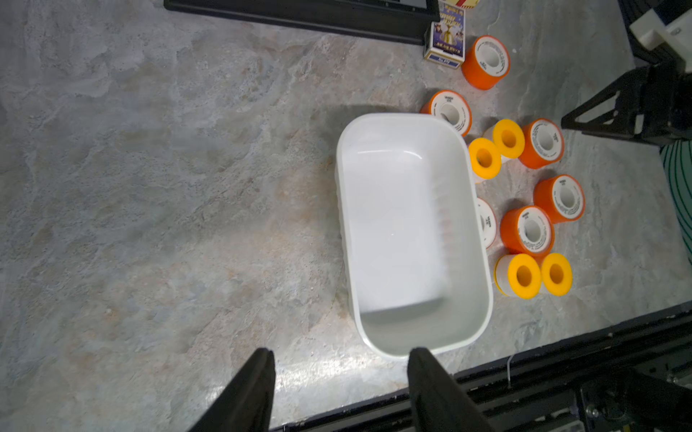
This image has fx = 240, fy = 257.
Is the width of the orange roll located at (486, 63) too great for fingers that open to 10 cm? No.
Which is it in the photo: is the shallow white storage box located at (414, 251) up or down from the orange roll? down
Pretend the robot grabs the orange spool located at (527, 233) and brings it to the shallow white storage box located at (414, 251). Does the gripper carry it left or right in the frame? left
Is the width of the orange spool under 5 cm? No.
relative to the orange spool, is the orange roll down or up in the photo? up
